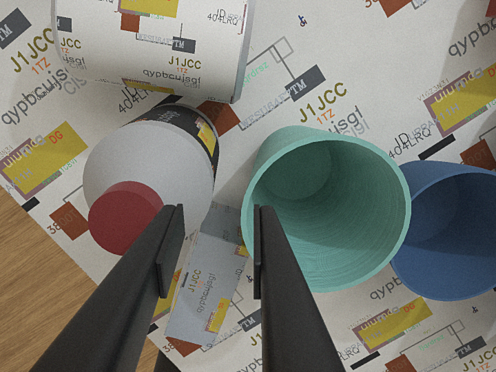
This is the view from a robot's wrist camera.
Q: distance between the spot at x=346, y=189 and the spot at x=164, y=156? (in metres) 0.148m
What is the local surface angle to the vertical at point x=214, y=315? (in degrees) 90°
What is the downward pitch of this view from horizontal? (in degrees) 72°
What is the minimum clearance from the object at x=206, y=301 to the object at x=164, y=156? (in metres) 0.015m
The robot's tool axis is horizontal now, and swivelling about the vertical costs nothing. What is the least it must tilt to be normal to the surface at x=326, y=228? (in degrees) 7°
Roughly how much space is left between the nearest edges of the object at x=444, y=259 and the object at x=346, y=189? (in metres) 0.021m
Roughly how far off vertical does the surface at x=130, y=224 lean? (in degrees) 90°
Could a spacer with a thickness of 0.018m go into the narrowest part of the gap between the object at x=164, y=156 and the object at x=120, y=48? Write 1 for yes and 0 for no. 0
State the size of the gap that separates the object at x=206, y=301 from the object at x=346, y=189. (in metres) 0.016m
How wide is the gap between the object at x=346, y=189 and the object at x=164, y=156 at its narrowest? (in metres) 0.017m
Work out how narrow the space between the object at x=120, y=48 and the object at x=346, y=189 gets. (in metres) 0.035m
